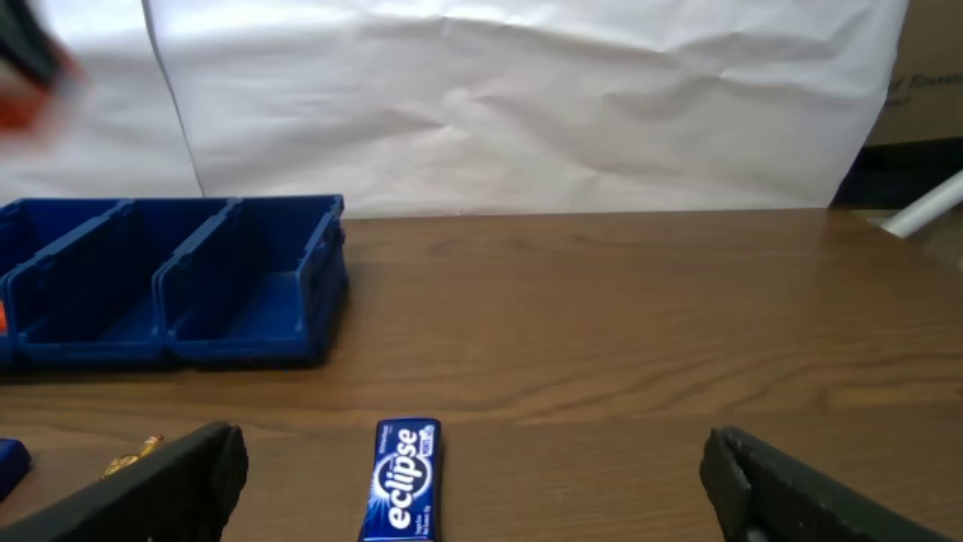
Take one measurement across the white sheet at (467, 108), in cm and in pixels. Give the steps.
True size ≈ 80.5 cm
Edges: (181, 108), (880, 108)
Apparent size = 880 - 181 = 699 px
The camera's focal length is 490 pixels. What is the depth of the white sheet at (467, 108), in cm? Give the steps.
Depth = focal length × true size / apparent size = 490 × 80.5 / 699 = 56.4 cm
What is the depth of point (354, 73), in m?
0.514
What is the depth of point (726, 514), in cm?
9.2
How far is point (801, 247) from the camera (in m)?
0.559
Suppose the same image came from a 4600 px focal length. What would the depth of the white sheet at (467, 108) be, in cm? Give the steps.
Depth = focal length × true size / apparent size = 4600 × 80.5 / 699 = 529.8 cm
